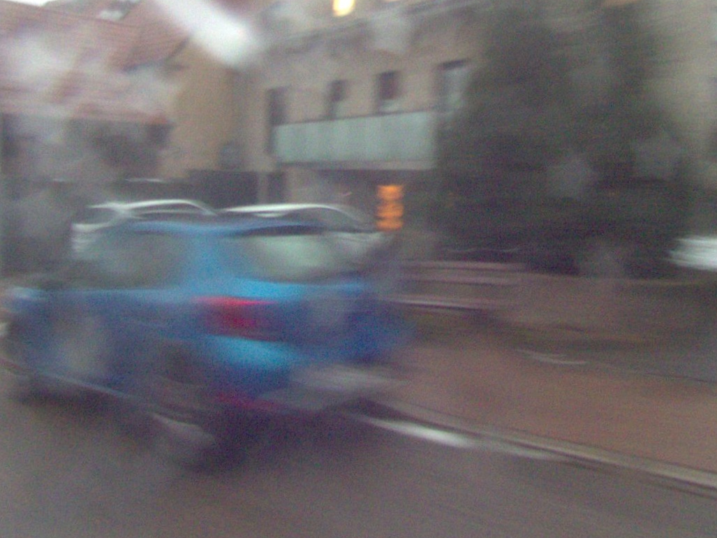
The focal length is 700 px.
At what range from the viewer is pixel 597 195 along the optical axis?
7.43 m

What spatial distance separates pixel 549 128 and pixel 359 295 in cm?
400

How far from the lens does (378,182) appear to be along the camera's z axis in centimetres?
1867

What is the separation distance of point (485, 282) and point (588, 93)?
2591 mm

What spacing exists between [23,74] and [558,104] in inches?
664

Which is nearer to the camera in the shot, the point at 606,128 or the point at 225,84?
the point at 606,128

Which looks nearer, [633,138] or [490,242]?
[633,138]

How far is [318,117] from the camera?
20.7 meters

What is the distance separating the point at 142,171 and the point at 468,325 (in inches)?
633

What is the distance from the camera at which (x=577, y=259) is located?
25.2 ft

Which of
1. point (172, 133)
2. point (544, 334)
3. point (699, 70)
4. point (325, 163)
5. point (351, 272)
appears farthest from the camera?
point (172, 133)

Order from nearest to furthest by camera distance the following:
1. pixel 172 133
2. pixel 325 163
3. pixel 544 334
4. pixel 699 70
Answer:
pixel 699 70 → pixel 544 334 → pixel 325 163 → pixel 172 133

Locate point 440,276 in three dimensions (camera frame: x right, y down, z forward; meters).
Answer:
(1.03, 0.09, 8.65)

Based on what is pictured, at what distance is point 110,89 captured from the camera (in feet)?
69.1

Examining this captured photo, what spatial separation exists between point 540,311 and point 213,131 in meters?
16.6

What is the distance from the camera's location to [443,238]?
9442mm

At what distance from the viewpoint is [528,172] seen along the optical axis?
811cm

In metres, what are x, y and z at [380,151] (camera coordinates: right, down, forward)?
(0.52, -2.64, 16.02)

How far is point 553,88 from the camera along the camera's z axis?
7863 millimetres

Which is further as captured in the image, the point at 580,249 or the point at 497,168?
the point at 497,168

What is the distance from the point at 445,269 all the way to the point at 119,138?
49.5 feet

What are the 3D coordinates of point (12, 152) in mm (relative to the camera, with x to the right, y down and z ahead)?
(-9123, -2995, 18415)

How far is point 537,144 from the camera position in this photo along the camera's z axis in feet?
26.5
